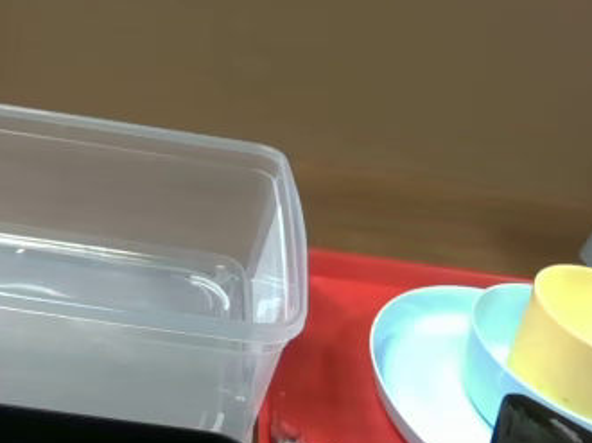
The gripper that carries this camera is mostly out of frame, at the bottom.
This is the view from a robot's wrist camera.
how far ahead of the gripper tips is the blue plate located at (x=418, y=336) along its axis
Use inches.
9.5

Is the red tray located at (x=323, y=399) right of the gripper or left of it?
right

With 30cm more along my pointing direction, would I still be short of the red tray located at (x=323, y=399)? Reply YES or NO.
NO.

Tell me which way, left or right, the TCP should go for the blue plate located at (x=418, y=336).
right

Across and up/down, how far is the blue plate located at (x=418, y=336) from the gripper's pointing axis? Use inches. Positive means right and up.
(5.3, -6.6)

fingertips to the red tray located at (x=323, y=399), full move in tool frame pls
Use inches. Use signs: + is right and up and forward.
(2.4, -6.6, 7.2)

